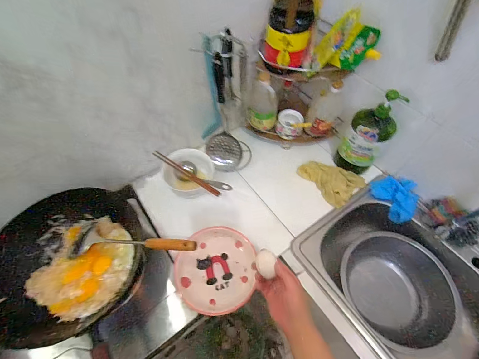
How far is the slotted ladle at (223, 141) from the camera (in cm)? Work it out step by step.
Edges: (213, 53), (238, 167)
Real size ≈ 31.4 cm
Apparent size = sqrt((238 - 213)^2 + (167 - 53)^2) = 117 px
Focal length ≈ 240 px
Distance from the camera = focal length * real size / apparent size = 240 * 31.4 / 117 = 64.4 cm
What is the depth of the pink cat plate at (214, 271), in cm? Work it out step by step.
Edges: (214, 226), (214, 316)
Real size ≈ 23.0 cm
Apparent size = 316 - 226 = 90 px
Distance from the camera = focal length * real size / apparent size = 240 * 23.0 / 90 = 61.3 cm
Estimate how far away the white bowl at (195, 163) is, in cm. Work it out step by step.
Edges: (162, 171), (215, 171)
Real size ≈ 16.2 cm
Apparent size = 215 - 162 = 53 px
Distance from the camera = focal length * real size / apparent size = 240 * 16.2 / 53 = 73.4 cm
